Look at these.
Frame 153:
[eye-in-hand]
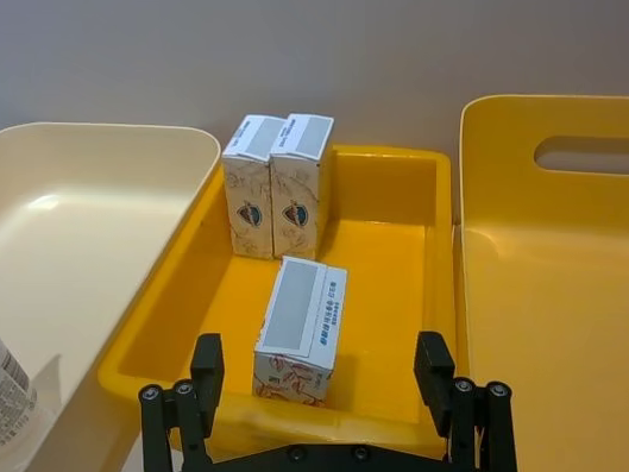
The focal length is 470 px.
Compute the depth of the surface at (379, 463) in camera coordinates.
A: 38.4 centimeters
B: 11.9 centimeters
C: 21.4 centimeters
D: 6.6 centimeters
B: 11.9 centimeters
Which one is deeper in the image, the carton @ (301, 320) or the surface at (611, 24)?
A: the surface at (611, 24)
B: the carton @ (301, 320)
A: the surface at (611, 24)
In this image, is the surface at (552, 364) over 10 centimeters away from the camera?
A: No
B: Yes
B: Yes
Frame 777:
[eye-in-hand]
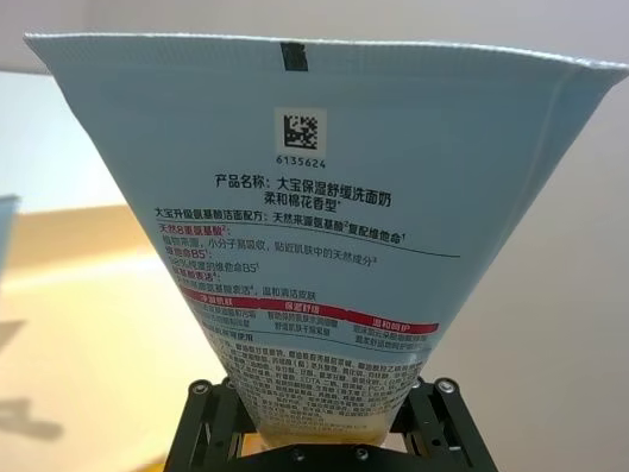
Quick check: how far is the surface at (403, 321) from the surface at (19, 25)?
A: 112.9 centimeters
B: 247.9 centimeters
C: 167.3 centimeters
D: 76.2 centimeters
D: 76.2 centimeters
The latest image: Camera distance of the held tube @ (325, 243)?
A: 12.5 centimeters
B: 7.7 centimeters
B: 7.7 centimeters
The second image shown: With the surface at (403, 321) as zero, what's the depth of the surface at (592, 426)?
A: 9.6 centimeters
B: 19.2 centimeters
B: 19.2 centimeters
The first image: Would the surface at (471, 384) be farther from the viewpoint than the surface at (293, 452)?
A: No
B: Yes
B: Yes
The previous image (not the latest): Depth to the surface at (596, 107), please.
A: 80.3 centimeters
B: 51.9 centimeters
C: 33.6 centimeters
C: 33.6 centimeters
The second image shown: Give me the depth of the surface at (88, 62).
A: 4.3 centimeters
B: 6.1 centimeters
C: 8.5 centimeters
B: 6.1 centimeters
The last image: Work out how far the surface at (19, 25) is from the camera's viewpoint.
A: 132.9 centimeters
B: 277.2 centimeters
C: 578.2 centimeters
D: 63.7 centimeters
D: 63.7 centimeters
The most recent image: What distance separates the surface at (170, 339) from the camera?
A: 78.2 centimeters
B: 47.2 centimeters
B: 47.2 centimeters
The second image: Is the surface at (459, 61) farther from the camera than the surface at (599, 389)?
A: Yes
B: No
B: No
